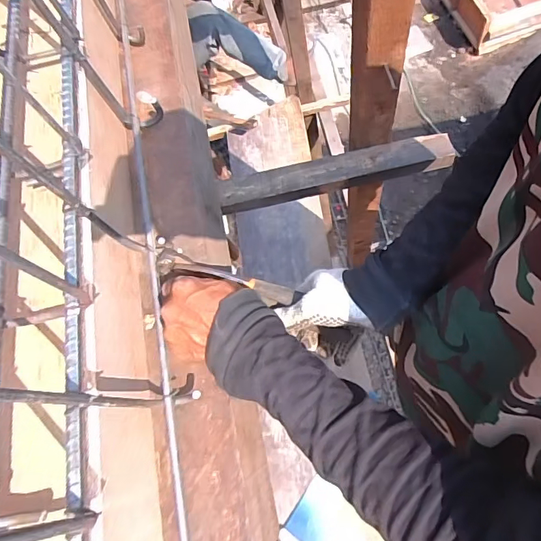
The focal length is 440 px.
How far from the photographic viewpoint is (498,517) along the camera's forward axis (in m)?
0.256

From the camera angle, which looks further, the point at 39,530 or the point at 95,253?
the point at 95,253

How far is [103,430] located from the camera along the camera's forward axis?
41.3 cm

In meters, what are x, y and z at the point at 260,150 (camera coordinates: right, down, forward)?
(-0.028, -0.428, 1.526)

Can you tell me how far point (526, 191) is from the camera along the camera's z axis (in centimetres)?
25.2

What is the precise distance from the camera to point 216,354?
0.389 meters

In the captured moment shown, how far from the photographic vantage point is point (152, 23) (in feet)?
2.114

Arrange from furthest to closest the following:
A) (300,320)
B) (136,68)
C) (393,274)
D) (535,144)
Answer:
(136,68) > (300,320) > (393,274) > (535,144)

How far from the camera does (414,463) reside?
30.3 centimetres

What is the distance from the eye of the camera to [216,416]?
0.489 metres

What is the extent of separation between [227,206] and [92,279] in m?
0.280

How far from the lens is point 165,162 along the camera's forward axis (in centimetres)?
57.9

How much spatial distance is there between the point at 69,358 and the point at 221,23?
1425 millimetres

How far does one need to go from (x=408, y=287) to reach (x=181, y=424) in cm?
26.8

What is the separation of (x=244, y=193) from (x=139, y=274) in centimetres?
21.7

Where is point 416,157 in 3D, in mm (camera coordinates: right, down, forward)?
(230, -177, 643)

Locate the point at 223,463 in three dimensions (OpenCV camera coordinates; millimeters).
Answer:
(-41, 185, 474)

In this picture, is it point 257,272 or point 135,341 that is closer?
point 135,341

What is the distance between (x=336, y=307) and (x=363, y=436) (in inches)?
5.34

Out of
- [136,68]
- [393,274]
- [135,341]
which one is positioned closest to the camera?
[393,274]

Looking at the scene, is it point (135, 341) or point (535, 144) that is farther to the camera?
point (135, 341)

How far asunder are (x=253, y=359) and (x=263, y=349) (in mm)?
13

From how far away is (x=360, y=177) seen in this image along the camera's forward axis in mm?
657
